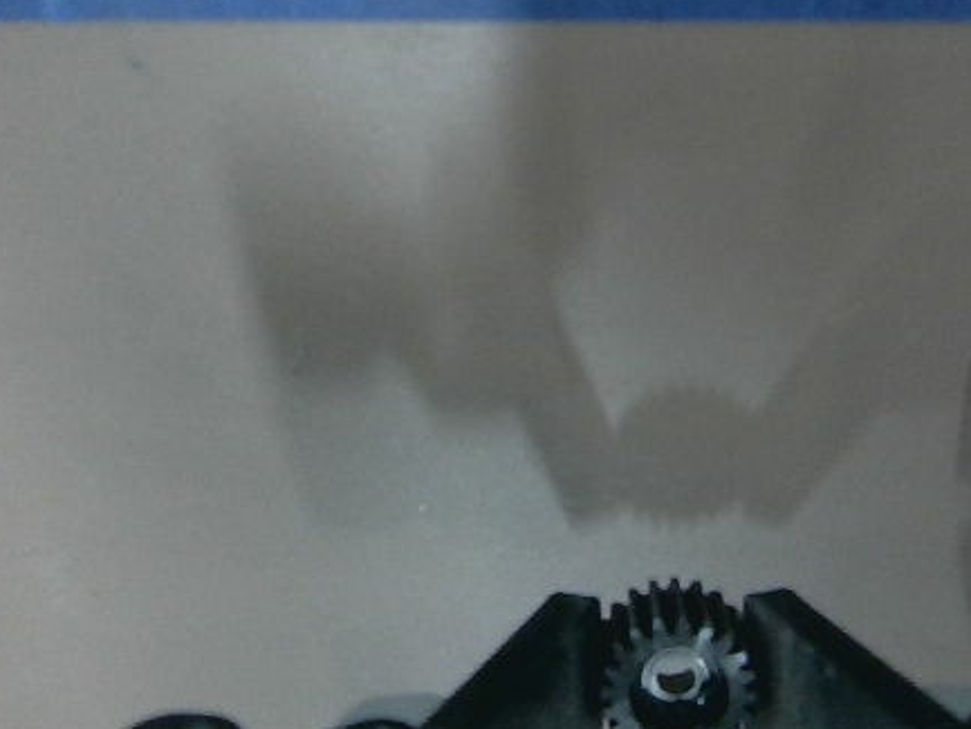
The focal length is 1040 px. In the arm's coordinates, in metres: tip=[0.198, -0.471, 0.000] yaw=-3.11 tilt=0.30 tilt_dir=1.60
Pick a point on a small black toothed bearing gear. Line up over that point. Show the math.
Small black toothed bearing gear: pixel (678, 676)
Spot straight below the gripper: (662, 583)
Offset right in the image ≈ 0.000 m
Offset up in the image ≈ 0.009 m, ignoring height (the point only appears below the landing spot because of the viewpoint)
Image right, in the arm's axes = (cos(yaw), sin(yaw)) = (cos(-3.11), sin(-3.11)) = (-1.000, -0.032)
Image up, in the arm's axes = (-sin(yaw), cos(yaw)) = (0.032, -1.000)
Move = offset right * image right + offset up * image up = 0.000 * (-1.000, -0.032) + 0.009 * (0.032, -1.000) = (0.000, -0.009) m
Target = tip + move = (0.198, -0.471) + (0.000, -0.009) = (0.198, -0.480) m
Length of the move = sqrt(0.000^2 + (-0.009)^2) = 0.009 m
Lined up before the move (within 0.02 m)? 0.009 < 0.02, so yes
